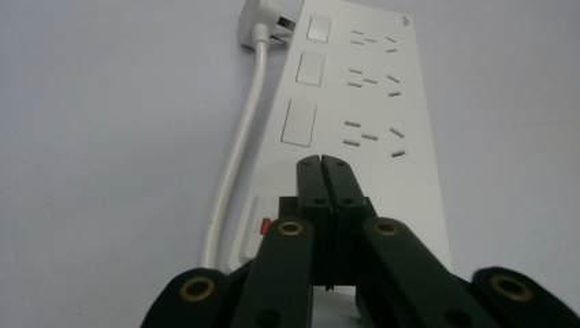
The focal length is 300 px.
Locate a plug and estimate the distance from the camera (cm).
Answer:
(263, 23), 19.7 cm

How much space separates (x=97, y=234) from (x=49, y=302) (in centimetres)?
2.8

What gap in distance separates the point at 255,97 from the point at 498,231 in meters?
0.148

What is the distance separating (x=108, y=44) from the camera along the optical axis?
0.662 ft

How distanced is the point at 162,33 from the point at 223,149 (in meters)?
0.118

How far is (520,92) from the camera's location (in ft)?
0.754

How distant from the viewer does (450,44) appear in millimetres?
260

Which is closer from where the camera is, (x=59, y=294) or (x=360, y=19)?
(x=59, y=294)

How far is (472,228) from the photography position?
153mm

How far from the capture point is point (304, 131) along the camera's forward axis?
144 millimetres

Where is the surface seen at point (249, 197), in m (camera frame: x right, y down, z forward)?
(-0.016, 0.013, 0.120)

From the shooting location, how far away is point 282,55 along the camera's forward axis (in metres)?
0.217

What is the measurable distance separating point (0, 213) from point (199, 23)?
0.570ft

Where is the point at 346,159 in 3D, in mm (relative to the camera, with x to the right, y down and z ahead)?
(26, -2, 138)

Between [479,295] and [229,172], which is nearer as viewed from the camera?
[479,295]

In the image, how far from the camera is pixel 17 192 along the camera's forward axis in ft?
0.439

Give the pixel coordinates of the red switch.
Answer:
(263, 226)

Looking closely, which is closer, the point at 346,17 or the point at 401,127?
the point at 401,127

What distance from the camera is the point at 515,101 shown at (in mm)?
222
